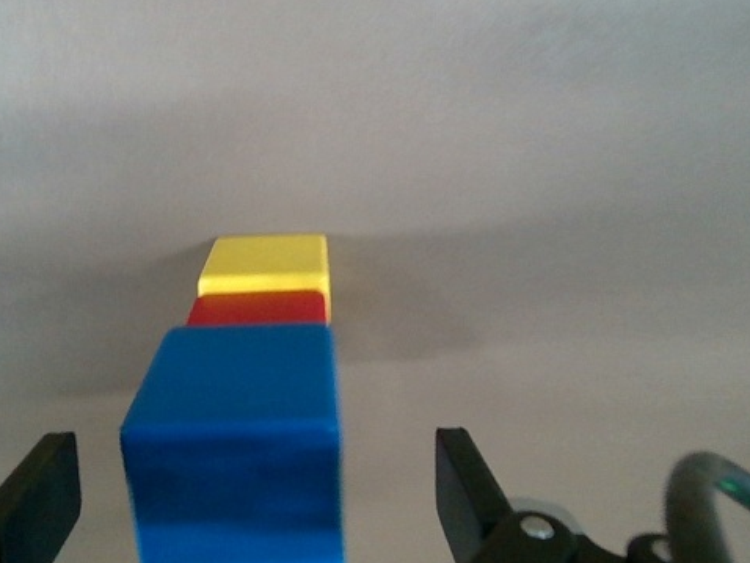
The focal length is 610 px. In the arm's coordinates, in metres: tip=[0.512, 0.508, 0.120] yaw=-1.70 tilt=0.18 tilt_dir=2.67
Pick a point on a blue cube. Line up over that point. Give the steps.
Blue cube: at (237, 466)
Where the gripper would land: (257, 439)
Gap right in the image ~ -0.001 m
Gap up in the image ~ 0.012 m, ignoring height (the point only appears below the landing spot because of the viewpoint)
Image right, in the arm's axes = (cos(yaw), sin(yaw)) = (cos(-1.70), sin(-1.70)) = (-0.129, -0.992)
Image up, in the arm's axes = (-sin(yaw), cos(yaw)) = (0.992, -0.129)
Move = gap right * image right + gap up * image up = -0.001 * (-0.129, -0.992) + 0.012 * (0.992, -0.129) = (0.012, -0.001) m
New position = tip + move = (0.512, 0.508) + (0.012, -0.001) = (0.524, 0.507) m
Length of the move = sqrt(0.012**2 + (-0.001)**2) = 0.012 m
Already lined up (within 0.02 m)? 0.012 < 0.02, so yes
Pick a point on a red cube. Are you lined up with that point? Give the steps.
Red cube: at (258, 306)
Where the gripper would land: (257, 439)
Gap right in the image ~ -0.006 m
Gap up in the image ~ 0.012 m
Image right, in the arm's axes = (cos(yaw), sin(yaw)) = (cos(-1.70), sin(-1.70)) = (-0.129, -0.992)
Image up, in the arm's axes = (-sin(yaw), cos(yaw)) = (0.992, -0.129)
Move = gap right * image right + gap up * image up = -0.006 * (-0.129, -0.992) + 0.012 * (0.992, -0.129) = (0.013, 0.004) m
New position = tip + move = (0.512, 0.508) + (0.013, 0.004) = (0.525, 0.512) m
Length of the move = sqrt(0.013**2 + 0.004**2) = 0.014 m
Lined up (within 0.02 m)? 0.014 < 0.02, so yes
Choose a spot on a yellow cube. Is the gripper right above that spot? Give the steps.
Yellow cube: at (264, 261)
Where the gripper would land: (257, 439)
Gap right in the image ~ -0.006 m
Gap up in the image ~ 0.018 m
Image right, in the arm's axes = (cos(yaw), sin(yaw)) = (cos(-1.70), sin(-1.70)) = (-0.129, -0.992)
Image up, in the arm's axes = (-sin(yaw), cos(yaw)) = (0.992, -0.129)
Move = gap right * image right + gap up * image up = -0.006 * (-0.129, -0.992) + 0.018 * (0.992, -0.129) = (0.019, 0.004) m
New position = tip + move = (0.512, 0.508) + (0.019, 0.004) = (0.531, 0.512) m
Length of the move = sqrt(0.019**2 + 0.004**2) = 0.019 m
Lined up (within 0.02 m)? 0.019 < 0.02, so yes
